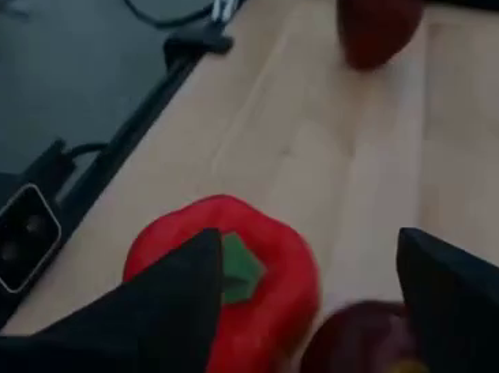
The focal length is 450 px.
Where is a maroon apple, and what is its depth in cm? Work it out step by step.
Location: (379, 4)
Endpoints: (337, 14), (421, 14)
Apparent span = 421 - 337 = 84 px
True span ~ 6.7 cm
Distance = focal length * true span / apparent span = 450 * 6.7 / 84 = 35.9 cm
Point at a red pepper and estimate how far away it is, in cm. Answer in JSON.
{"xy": [263, 324], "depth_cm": 15.5}
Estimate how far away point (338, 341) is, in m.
0.143
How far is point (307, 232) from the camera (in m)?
0.266
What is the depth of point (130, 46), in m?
1.776
